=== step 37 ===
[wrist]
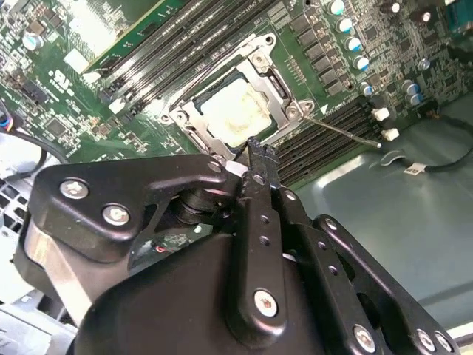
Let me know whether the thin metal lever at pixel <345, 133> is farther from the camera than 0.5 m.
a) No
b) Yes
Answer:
a) No
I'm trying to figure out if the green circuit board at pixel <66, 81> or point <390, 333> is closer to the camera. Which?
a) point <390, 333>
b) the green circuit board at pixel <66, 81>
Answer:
a) point <390, 333>
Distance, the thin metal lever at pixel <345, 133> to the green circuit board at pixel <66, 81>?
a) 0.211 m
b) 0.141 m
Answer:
a) 0.211 m
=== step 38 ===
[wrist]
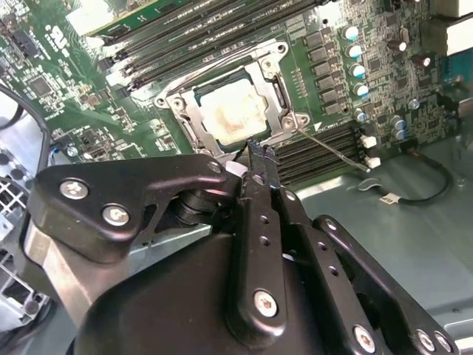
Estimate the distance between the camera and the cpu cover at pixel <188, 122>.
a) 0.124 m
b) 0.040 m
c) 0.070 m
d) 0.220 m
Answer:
d) 0.220 m
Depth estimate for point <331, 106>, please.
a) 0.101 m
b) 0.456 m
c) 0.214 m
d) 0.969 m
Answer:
c) 0.214 m
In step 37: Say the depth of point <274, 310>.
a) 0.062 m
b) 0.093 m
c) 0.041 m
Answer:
a) 0.062 m
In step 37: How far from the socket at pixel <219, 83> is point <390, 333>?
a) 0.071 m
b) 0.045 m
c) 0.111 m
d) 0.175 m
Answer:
d) 0.175 m
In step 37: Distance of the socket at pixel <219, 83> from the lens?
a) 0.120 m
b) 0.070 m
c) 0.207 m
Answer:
c) 0.207 m
